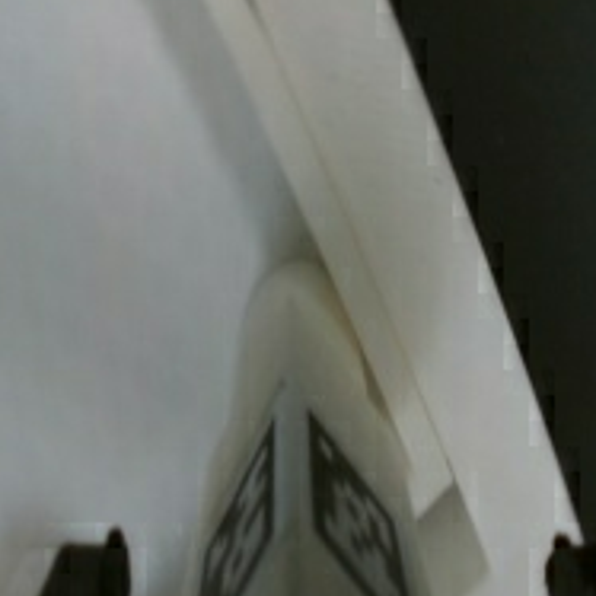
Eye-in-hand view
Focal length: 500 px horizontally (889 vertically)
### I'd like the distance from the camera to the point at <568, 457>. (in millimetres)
150 mm

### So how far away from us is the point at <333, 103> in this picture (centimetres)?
10.1 cm

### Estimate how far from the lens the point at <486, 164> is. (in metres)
0.132 m

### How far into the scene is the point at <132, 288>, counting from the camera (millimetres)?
135 mm

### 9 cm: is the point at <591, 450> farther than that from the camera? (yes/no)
yes

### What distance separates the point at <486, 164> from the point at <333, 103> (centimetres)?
5.2 cm

